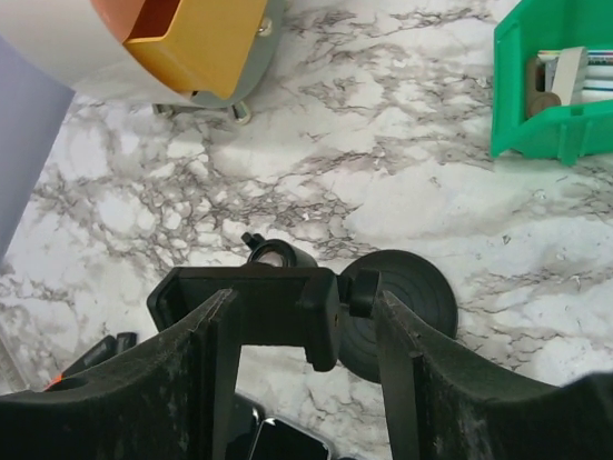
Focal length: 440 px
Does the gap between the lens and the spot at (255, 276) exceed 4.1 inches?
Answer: Yes
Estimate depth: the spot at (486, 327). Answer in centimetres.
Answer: It's about 33.2 centimetres away.
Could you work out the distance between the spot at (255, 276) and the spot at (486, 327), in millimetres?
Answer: Straight line: 235 millimetres.
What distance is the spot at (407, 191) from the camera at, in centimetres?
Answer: Maybe 39.5 centimetres.
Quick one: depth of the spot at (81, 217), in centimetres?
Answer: It's about 58.8 centimetres away.
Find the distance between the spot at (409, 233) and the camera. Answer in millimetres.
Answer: 382 millimetres or so.
